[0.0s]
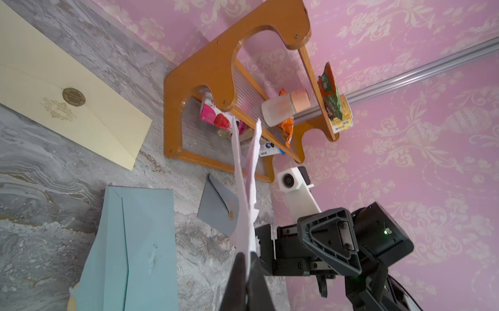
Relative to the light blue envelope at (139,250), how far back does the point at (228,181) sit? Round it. Approximately 0.26 m.
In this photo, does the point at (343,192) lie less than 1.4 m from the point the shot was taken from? yes
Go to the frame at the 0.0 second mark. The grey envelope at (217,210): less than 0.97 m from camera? yes
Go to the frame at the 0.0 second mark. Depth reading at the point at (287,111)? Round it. Roughly 0.45 m from the viewpoint.
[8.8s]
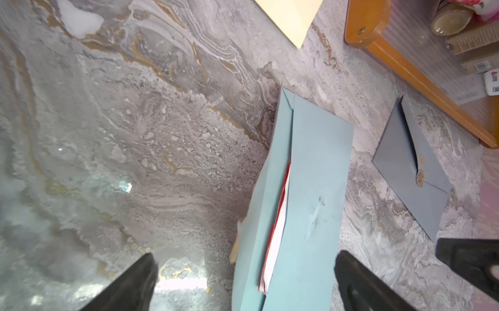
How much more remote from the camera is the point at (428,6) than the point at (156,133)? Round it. 0.17 m.
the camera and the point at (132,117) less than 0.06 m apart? no
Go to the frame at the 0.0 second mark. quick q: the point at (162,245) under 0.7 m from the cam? yes
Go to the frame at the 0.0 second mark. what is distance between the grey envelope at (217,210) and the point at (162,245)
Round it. Somewhere around 0.16 m.
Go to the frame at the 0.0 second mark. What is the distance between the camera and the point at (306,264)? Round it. I'd say 0.25 m.
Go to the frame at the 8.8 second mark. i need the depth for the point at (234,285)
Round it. The camera is 0.15 m from the point at (234,285).
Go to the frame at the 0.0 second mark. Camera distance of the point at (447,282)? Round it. Its depth is about 0.54 m.
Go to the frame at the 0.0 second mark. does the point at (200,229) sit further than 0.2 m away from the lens yes
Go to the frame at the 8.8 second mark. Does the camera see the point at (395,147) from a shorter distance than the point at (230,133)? no
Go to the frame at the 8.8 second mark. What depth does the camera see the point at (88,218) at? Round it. 0.11 m.
